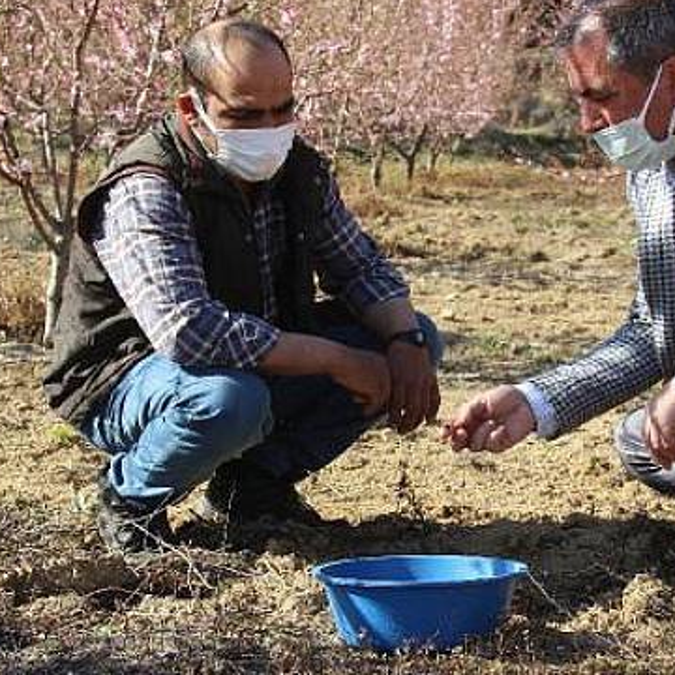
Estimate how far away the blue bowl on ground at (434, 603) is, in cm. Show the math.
Edge pixels: (312, 573), (528, 573)
Real size: about 37.0 cm
Size in pixels = 528 - 312 = 216 px
Focal length: about 1770 px
Depth = focal length * real size / size in pixels = 1770 * 37.0 / 216 = 303.2 cm
